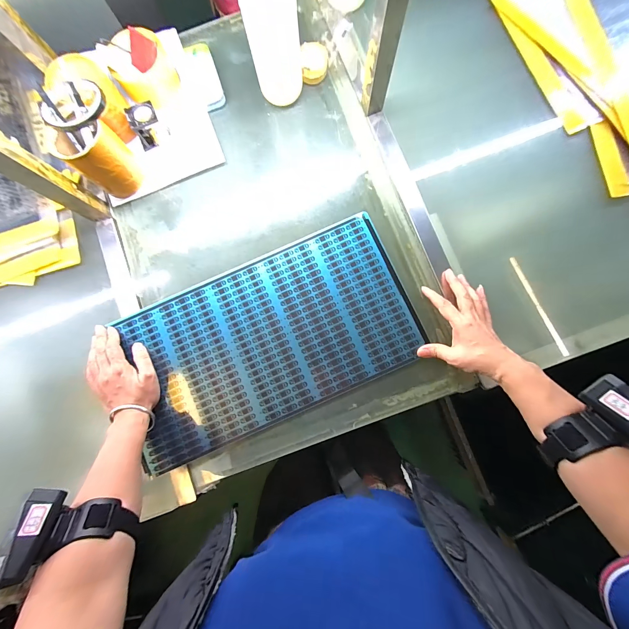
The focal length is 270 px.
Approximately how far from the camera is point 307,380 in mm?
425

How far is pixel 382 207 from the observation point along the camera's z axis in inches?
17.96

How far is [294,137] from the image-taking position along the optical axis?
1.583 ft

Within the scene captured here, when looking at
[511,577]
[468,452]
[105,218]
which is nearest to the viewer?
[511,577]

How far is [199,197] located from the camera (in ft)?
1.54

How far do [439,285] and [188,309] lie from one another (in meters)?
0.41

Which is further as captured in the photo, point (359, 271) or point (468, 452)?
point (468, 452)

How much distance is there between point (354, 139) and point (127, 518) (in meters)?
0.64

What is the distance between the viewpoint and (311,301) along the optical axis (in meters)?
0.44

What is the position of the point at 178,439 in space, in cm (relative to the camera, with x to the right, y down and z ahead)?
(-21.5, 19.8, 42.7)

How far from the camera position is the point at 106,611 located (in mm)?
238

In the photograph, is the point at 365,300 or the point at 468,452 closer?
the point at 365,300

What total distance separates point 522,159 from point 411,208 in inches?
8.91

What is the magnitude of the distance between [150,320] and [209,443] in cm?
22.2

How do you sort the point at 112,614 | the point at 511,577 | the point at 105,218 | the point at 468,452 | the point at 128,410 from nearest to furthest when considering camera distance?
the point at 511,577
the point at 112,614
the point at 128,410
the point at 105,218
the point at 468,452

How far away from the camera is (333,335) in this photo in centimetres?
43.0

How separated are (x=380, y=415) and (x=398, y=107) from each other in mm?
569

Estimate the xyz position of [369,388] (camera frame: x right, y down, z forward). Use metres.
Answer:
(0.086, 0.116, 0.423)

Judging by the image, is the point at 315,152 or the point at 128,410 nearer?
the point at 128,410

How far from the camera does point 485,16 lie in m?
0.49

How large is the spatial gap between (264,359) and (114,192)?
386mm

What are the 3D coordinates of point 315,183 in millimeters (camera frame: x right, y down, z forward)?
(2, -230, 472)

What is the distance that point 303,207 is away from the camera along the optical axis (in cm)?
46.1
